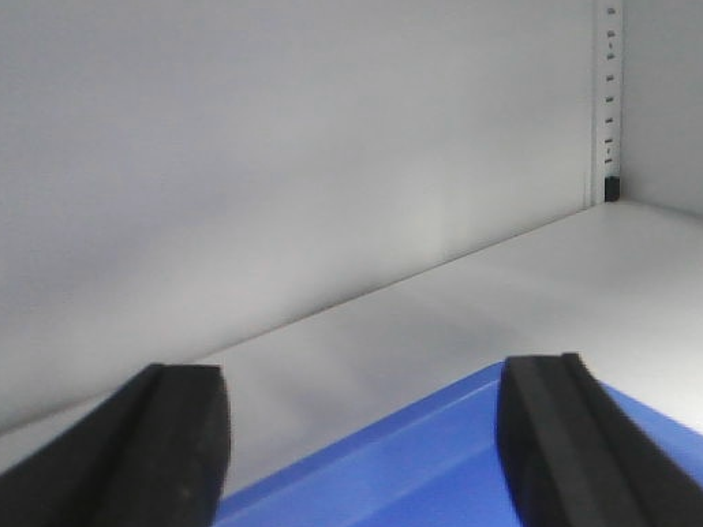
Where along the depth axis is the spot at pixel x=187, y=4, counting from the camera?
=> about 416 millimetres
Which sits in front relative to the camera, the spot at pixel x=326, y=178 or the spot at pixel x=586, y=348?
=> the spot at pixel x=586, y=348
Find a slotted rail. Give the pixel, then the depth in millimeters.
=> x=609, y=70, 605 millimetres
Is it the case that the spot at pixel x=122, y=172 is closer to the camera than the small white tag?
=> no small white tag in this image
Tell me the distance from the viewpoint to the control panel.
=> no control panel visible
